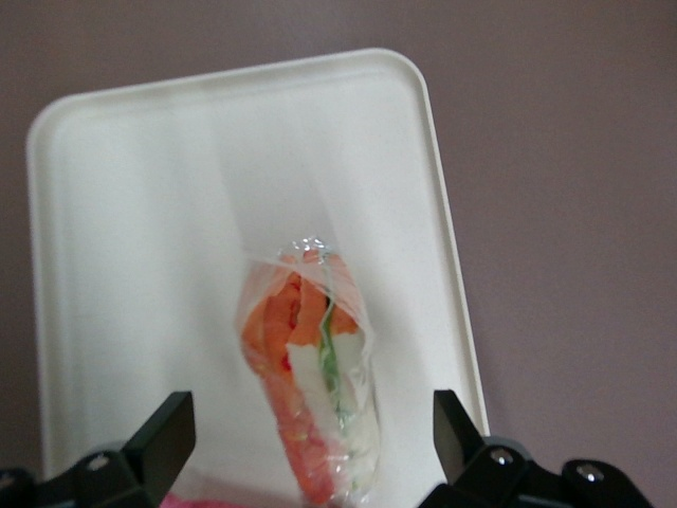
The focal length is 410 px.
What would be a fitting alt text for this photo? A plastic-wrapped food item on a white tray, with black gripper fingers at the bottom edge.
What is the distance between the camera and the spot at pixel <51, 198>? ~0.274 m
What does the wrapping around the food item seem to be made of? It seems to be made of clear, thin plastic.
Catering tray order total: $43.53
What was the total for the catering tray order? $43.53
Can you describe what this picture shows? A clear-wrapped item that looks like a sandwich, coloured orange, white and green, lies on a white rounded tray on a brownish-grey surface, between two black gripper fingers.
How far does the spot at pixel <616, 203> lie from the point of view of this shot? ~0.269 m
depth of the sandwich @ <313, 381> ~0.194 m
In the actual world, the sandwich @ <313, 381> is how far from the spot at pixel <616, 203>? ~0.230 m
